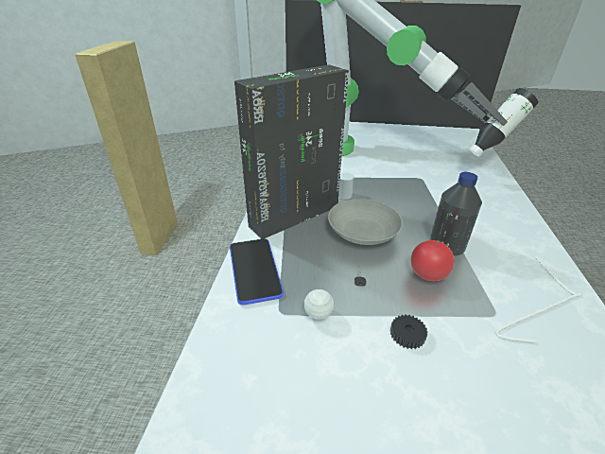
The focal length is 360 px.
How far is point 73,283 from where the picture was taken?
1.73 m

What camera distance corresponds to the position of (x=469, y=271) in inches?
25.71

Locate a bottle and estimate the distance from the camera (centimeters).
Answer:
(510, 114), 82.6 centimeters

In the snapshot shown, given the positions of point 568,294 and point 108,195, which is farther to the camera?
point 108,195

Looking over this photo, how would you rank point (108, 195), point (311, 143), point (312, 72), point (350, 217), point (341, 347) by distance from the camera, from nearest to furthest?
point (341, 347) < point (312, 72) < point (311, 143) < point (350, 217) < point (108, 195)

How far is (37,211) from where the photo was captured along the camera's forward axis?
222.0cm

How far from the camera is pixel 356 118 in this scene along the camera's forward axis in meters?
1.26

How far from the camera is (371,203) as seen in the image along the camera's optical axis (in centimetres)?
78.4

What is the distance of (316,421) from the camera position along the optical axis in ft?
1.44

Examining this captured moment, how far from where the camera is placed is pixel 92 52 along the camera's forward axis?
4.434ft

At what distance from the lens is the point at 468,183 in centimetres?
61.9

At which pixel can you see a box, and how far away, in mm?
[291,145], 652 mm

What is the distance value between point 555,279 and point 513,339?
0.607ft

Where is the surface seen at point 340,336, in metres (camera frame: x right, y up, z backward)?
(0.057, -0.162, -0.540)

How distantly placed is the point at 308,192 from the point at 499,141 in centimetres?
47.9

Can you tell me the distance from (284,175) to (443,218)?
0.30m

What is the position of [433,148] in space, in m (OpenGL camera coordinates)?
(0.394, 0.235, -1.092)

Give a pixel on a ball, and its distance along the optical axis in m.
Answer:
(319, 304), 0.535 m

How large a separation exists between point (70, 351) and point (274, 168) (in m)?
1.30

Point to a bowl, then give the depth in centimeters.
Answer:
(365, 221), 77.0 centimeters
